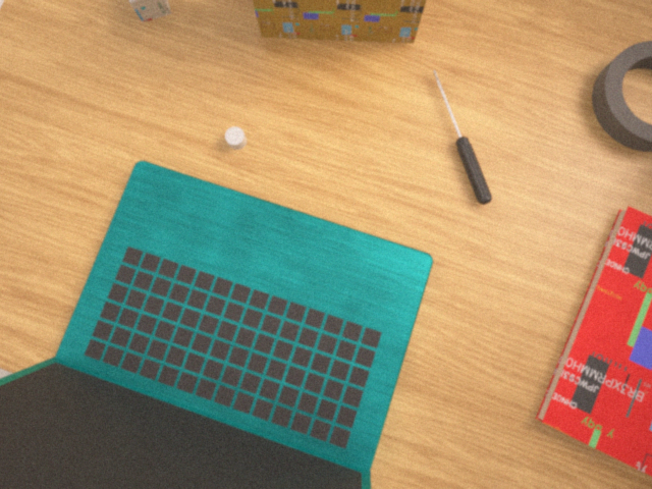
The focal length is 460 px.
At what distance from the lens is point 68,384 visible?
1.301ft

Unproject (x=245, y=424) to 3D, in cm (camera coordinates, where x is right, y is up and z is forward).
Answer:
(-7.5, -16.8, 42.5)

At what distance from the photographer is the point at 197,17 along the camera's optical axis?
50.5cm

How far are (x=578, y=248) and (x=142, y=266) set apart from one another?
43.5 centimetres

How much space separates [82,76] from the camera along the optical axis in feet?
1.626

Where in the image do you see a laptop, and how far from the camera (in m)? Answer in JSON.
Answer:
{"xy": [195, 358], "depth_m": 0.434}

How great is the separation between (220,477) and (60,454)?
10.9cm

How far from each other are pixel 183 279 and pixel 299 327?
0.122 metres

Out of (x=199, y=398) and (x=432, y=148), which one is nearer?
(x=199, y=398)

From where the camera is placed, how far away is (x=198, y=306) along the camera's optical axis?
0.442 meters

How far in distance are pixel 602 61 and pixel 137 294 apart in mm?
542

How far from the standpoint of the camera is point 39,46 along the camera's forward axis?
0.502 meters

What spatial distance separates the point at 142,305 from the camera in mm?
443

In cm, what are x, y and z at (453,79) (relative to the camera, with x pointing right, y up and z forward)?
(13.7, 17.6, 48.8)

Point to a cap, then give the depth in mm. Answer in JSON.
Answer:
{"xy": [235, 138], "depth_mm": 466}

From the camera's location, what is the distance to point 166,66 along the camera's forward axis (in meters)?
0.496

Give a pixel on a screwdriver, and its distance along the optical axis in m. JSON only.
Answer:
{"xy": [469, 159], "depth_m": 0.460}

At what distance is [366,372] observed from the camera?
16.89 inches
